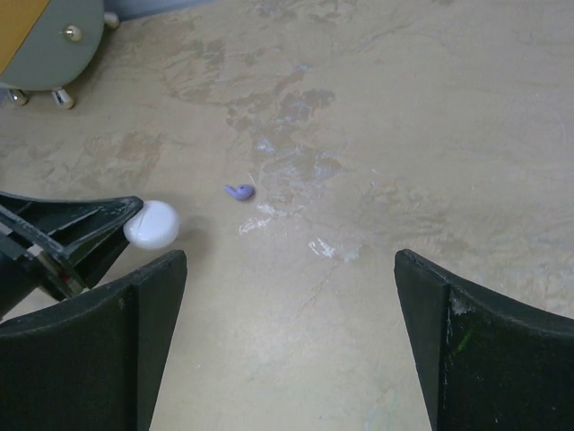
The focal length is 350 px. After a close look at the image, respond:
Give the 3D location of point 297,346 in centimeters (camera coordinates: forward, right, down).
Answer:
(28.7, 0.4, 10.3)

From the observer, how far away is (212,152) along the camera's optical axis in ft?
1.295

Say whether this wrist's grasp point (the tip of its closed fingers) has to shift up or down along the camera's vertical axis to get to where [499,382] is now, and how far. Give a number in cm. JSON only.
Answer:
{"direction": "down", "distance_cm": 1.9}

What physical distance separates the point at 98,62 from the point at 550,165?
0.609 m

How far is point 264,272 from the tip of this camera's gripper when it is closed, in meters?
0.176

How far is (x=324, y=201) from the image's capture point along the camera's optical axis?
0.325m

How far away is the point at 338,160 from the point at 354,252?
93mm

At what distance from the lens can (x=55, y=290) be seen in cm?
28.4

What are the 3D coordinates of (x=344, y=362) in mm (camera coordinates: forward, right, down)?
(271, 40, 109)

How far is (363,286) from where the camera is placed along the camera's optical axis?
28.6 centimetres

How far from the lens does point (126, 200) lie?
1.041 feet

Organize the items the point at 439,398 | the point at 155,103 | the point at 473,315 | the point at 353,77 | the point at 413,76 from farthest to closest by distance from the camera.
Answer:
the point at 155,103
the point at 353,77
the point at 413,76
the point at 439,398
the point at 473,315

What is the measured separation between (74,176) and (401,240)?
42.4 centimetres

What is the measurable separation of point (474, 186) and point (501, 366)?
0.792 ft

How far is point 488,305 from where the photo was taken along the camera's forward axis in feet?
0.282

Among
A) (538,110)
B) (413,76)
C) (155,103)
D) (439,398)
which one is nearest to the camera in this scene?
(439,398)

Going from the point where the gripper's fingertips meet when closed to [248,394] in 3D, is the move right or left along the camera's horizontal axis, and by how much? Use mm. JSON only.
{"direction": "left", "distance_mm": 35}

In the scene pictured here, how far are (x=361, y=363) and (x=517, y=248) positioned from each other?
0.473 feet

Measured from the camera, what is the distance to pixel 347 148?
0.337 m

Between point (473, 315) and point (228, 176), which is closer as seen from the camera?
point (473, 315)

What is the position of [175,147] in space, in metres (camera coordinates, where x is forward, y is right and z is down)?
(0.417, -0.140, -0.086)

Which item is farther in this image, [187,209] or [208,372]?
[187,209]

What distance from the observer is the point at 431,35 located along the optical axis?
0.351 metres

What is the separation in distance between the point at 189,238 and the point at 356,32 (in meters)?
0.287

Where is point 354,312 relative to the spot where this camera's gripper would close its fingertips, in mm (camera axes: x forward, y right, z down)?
(132, 51, 57)

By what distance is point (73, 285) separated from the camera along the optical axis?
29.2 cm
